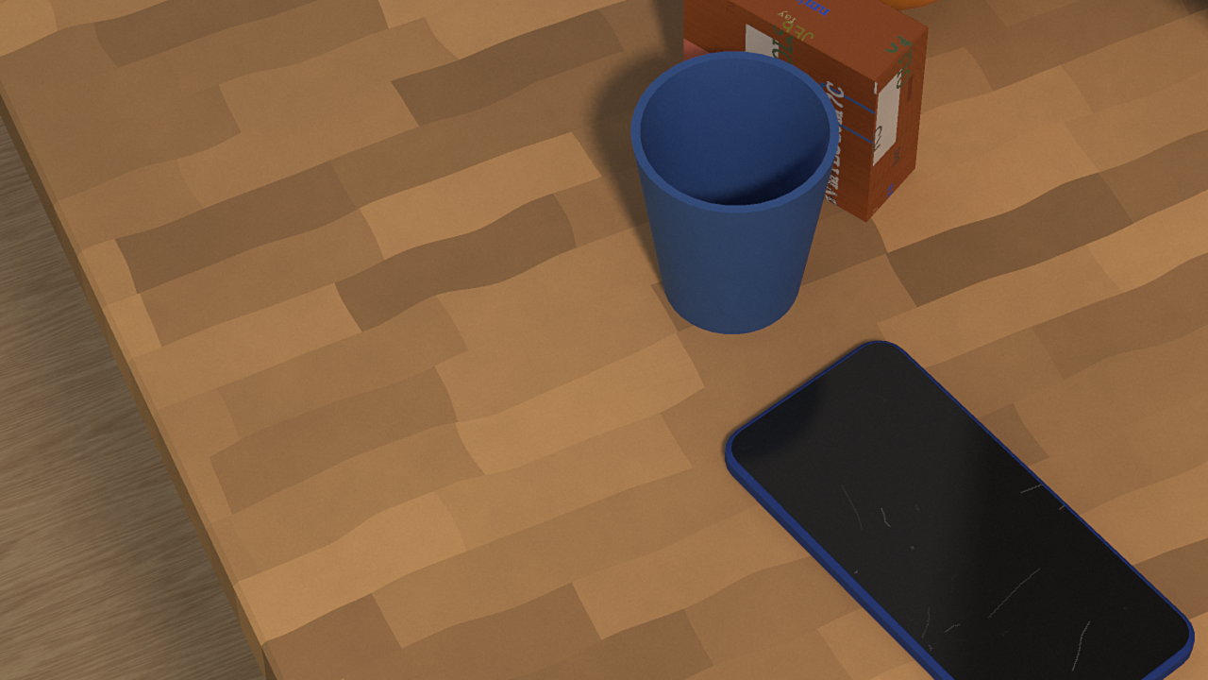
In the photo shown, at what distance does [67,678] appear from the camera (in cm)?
213.0

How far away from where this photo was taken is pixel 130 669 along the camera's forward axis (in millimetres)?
2133

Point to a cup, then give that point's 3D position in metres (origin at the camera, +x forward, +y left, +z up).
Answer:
(733, 158), at (1.141, -0.044, 0.061)

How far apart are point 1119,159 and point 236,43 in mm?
318

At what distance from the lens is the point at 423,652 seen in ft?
3.513

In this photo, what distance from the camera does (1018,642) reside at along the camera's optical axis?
3.477ft

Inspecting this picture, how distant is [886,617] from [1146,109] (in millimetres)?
236

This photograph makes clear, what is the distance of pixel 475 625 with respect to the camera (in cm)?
107.6

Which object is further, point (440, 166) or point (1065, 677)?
point (440, 166)

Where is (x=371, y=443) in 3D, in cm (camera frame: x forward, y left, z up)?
(111.8, 7.7, -3.4)

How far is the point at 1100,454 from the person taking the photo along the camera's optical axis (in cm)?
111.0

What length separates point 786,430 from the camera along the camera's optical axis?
1.108 m

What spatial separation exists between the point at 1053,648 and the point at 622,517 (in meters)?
0.146

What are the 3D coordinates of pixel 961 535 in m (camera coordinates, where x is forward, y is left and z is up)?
(1.083, -0.114, -0.062)

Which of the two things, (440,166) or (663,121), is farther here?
(440,166)

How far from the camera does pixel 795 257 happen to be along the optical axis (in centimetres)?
111.2

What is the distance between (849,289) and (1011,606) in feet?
0.456

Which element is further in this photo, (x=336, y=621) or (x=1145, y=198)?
(x=1145, y=198)
